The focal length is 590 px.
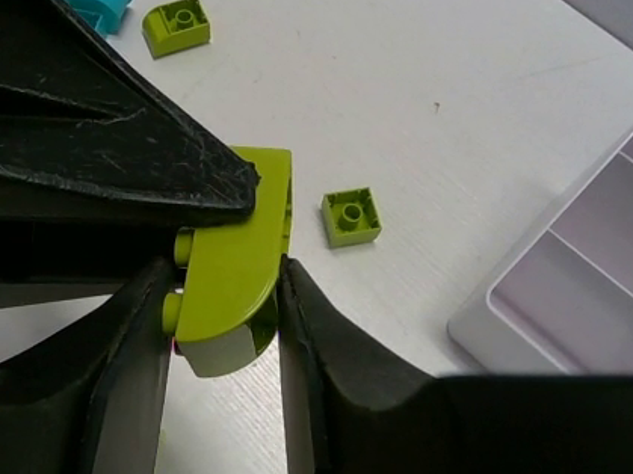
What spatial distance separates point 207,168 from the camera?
12.5 centimetres

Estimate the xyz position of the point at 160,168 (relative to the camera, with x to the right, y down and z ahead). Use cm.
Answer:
(-3.3, -1.4, 12.2)

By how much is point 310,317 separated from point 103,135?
5.9 centimetres

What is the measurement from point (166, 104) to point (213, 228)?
0.03 meters

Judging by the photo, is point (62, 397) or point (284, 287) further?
point (284, 287)

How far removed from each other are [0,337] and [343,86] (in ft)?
1.00

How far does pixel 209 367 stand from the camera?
0.425 ft

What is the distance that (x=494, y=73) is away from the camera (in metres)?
0.48

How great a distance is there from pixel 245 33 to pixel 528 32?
236 millimetres

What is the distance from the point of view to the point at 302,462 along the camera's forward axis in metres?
0.09

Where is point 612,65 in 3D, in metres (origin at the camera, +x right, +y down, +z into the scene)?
(0.240, -0.140, 0.501)

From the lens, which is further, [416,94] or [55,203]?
[416,94]

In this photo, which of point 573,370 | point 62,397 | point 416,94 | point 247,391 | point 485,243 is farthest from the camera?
point 416,94

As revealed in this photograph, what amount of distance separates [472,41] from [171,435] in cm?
38.1

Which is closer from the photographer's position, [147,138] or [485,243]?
[147,138]

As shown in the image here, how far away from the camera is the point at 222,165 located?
0.13 m

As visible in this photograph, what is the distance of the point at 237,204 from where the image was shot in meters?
0.12

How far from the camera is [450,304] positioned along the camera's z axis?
1.331 feet

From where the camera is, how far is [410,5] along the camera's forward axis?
502mm

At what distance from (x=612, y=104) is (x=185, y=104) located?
33.5 centimetres

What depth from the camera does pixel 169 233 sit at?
15.6cm

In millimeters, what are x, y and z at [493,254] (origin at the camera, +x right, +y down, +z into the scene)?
(121, 11, 424)

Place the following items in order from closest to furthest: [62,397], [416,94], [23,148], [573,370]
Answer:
1. [62,397]
2. [23,148]
3. [573,370]
4. [416,94]
